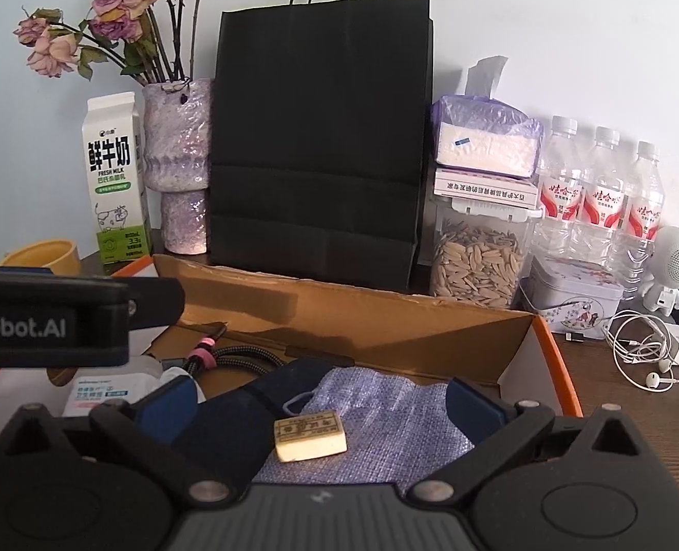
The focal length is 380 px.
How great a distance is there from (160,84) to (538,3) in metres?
0.48

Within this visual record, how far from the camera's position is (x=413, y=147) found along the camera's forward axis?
0.35m

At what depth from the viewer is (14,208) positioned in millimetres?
779

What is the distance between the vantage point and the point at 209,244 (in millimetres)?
476

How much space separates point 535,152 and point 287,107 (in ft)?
0.86

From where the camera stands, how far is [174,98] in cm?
40.1

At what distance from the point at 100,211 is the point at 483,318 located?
0.47m

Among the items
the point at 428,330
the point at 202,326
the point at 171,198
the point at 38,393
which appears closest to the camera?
the point at 38,393

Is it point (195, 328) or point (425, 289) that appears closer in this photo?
point (195, 328)

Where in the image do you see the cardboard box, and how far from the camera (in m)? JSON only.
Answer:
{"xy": [372, 325], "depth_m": 0.286}

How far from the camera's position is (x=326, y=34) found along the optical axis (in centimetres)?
34.8

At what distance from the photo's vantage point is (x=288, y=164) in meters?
0.41

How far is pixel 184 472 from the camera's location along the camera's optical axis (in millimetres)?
58

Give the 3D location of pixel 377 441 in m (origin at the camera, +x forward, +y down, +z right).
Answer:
(0.162, 0.075, 0.018)

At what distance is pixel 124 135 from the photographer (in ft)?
1.34

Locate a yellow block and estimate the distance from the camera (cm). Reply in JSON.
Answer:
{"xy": [311, 440], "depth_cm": 15.7}

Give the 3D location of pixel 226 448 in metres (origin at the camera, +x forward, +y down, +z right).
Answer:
(0.165, 0.083, -0.054)

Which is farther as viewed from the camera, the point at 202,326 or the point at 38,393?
the point at 202,326

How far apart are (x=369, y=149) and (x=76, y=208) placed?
0.69 m
